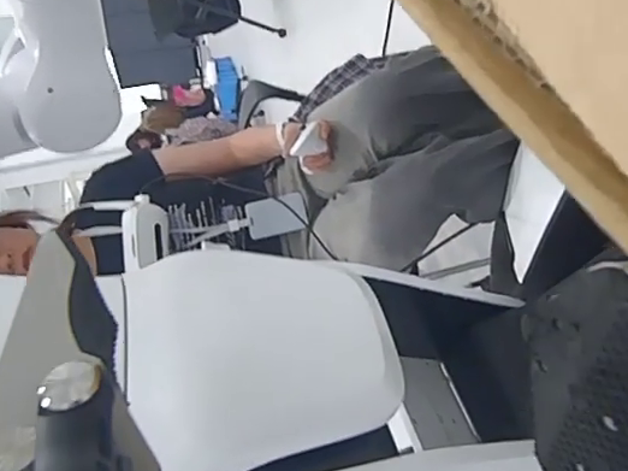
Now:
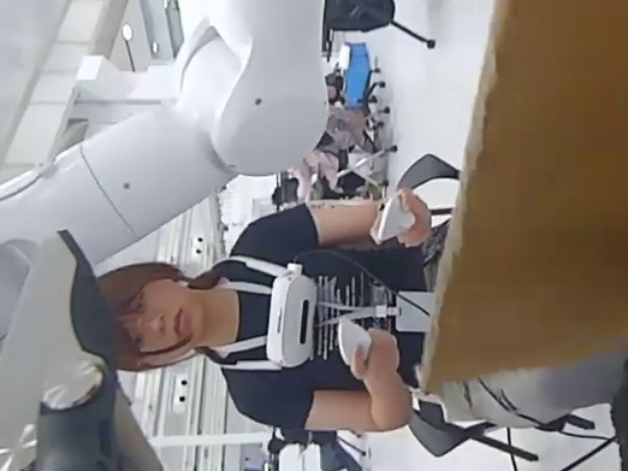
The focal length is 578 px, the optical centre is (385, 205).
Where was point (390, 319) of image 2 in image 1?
[247, 234]
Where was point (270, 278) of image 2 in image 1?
[118, 214]
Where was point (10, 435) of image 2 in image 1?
on the gripper
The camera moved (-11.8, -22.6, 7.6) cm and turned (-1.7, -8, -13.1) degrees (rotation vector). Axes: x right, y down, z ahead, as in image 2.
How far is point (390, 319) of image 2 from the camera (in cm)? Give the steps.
Match in image 1: (247, 234)
Lens distortion: small
With the camera's turn undone = (247, 234) rotated by (1.7, 8, 13.1) degrees = (328, 194)
Shift in y = 194 - 319 = -125 px
Pixels from centre = 194 - 205 = -11 px
Depth = (focal length * move down - pixels from centre * move ahead) / shift = (578 * (-22.6) - (-11) * 7.6) / (-125) = (-13062.8 - (-83.6)) / (-125) = -12979.2 / (-125) = 103.8 cm
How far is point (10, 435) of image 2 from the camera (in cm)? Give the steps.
Match in image 1: it moves with the camera, so can't triangulate
Estimated depth: about 7.8 cm
